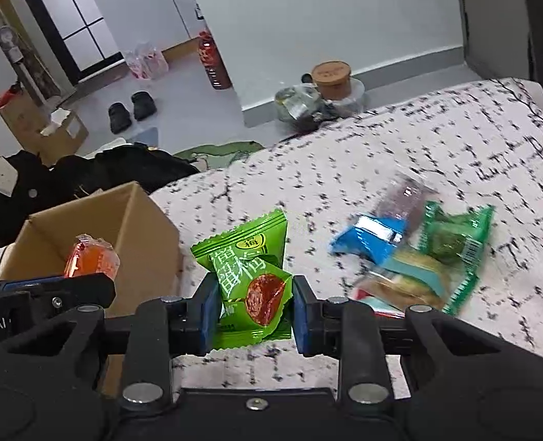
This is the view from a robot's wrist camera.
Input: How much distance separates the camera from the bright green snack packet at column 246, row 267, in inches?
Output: Roughly 5.3 inches from the viewpoint.
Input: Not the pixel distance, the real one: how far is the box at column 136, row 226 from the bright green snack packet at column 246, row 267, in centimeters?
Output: My estimate is 20.2 centimeters.
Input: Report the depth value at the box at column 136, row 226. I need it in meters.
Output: The camera is 0.307 meters from the box at column 136, row 226.
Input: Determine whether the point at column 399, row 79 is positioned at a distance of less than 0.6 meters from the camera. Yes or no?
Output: no
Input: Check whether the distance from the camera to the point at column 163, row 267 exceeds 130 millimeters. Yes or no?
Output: yes
